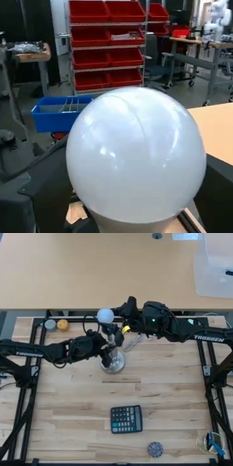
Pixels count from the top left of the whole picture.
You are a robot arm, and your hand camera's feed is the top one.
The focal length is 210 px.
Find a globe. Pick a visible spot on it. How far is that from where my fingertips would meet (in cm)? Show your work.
Where the fingertips would meet: at (131, 153), depth ~ 10.9 cm
Globe: at (136, 155), depth ~ 6.5 cm
Forward = object depth - fingertip depth = 6.5 - 10.9 = -4.4 cm
Right of the fingertips ~ -0.3 cm
Down from the fingertips ~ -0.7 cm
Distance = sqrt(forward**2 + right**2 + down**2) = sqrt((-4.4)**2 + (-0.3)**2 + (-0.7)**2) = 4.5 cm
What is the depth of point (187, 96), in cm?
368.0
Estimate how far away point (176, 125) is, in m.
0.072
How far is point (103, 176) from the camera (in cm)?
6.6
